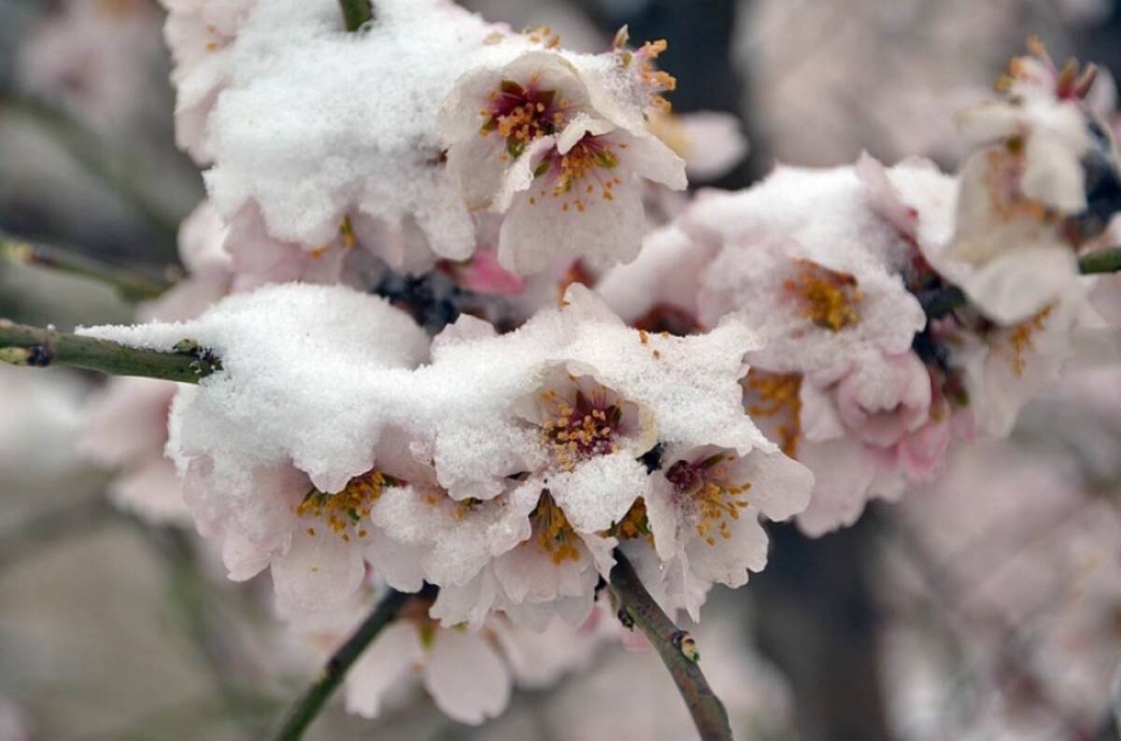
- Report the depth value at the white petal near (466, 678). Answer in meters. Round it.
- 0.34 meters
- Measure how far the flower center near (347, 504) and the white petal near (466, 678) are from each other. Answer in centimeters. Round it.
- 7 centimeters
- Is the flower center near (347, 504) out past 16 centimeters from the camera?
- yes
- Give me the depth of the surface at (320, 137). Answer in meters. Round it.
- 0.30 meters
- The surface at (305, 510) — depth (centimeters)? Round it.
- 28 centimeters
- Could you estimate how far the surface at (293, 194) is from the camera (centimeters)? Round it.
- 30 centimeters
